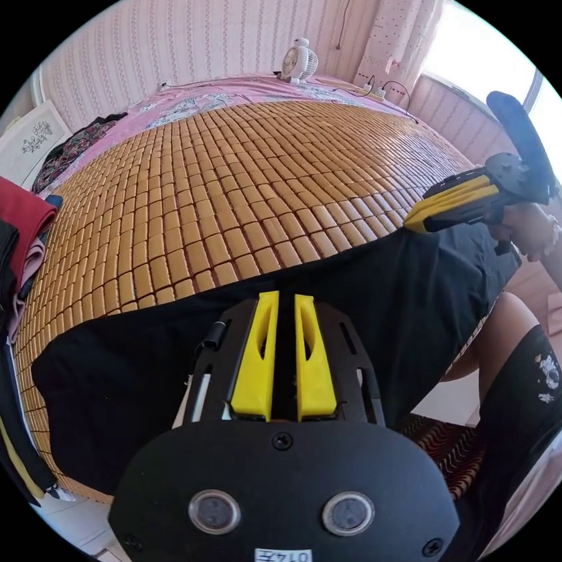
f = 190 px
(1) Can you tell how far the surface at x=303, y=428 is from the camera in centimeters? Leave out the unit.
Solution: 4.6
(2) Does the surface at x=400, y=258 lie beyond 10 cm of the camera? Yes or no?
Solution: Yes.
(3) If I'm looking through this camera, how far away is the surface at x=376, y=344 in centimeters? Leave out the unit.
Solution: 16.5
(4) The surface at x=226, y=278 vs the surface at x=245, y=165: is the first one nearer the camera? Yes or no?
Solution: Yes.
(5) Looking at this photo, what's the depth of the surface at x=343, y=174 in centimeters? Leave out the unit.
Solution: 29.0
(6) the depth at the surface at x=317, y=167 in centimeters? Leave out the unit.
Solution: 29.5
